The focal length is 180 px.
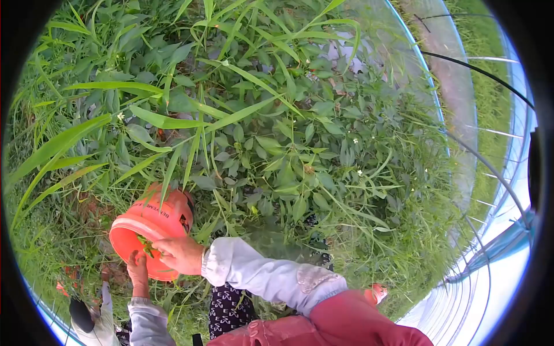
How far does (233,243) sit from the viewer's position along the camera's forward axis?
310mm

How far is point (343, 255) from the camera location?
1097 mm

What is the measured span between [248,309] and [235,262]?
0.272 meters

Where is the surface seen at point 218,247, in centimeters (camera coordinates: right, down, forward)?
(-9.6, 13.6, 28.5)

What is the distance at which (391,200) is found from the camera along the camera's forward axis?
556 millimetres

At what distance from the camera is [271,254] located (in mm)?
511

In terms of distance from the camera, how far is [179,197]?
2.079 ft

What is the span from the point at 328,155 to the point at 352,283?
1.614 m

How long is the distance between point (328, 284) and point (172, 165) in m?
0.331

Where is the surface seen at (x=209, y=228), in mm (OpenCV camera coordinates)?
(-134, 121, 347)

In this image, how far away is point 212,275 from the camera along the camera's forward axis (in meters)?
0.255

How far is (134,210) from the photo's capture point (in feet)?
1.518

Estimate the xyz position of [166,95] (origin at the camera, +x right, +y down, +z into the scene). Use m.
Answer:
(-0.171, -0.124, 0.230)

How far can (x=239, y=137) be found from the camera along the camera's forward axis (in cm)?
39.3

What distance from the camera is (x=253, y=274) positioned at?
268 millimetres

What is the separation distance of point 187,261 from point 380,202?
2.798 ft
